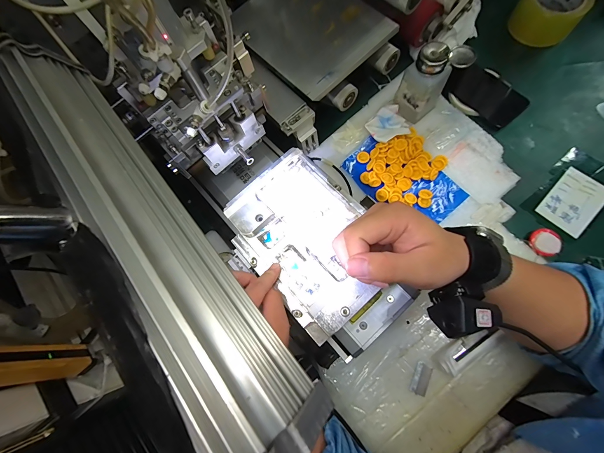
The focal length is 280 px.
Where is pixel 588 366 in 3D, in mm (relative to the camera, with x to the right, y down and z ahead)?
(291, 142, 280)

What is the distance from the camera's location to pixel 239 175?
0.398m

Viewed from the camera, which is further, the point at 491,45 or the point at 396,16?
the point at 491,45

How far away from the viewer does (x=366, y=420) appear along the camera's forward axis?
36.2 centimetres

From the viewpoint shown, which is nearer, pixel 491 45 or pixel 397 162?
pixel 397 162

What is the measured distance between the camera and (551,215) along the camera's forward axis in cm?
41.5

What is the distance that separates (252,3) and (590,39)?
587mm

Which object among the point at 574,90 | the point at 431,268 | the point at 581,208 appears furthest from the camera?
the point at 574,90

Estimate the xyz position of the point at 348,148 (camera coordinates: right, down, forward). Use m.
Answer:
(0.077, -0.129, 0.458)

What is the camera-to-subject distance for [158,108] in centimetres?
26.8

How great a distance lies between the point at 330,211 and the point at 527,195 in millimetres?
335

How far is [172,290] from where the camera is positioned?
89 mm

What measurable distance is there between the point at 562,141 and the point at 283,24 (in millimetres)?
508

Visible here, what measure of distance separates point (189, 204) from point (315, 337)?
332 mm

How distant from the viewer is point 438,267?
0.690 feet

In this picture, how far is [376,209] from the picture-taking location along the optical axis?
22.6 centimetres

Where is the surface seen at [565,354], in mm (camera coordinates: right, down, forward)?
(279, 136, 292)

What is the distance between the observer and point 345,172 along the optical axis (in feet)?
1.456

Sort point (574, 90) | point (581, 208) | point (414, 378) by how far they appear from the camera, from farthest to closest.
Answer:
point (574, 90), point (581, 208), point (414, 378)

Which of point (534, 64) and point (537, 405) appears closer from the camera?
point (537, 405)

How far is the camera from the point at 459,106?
46.3 cm

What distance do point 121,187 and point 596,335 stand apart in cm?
41.2

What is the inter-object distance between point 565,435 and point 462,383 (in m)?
0.124
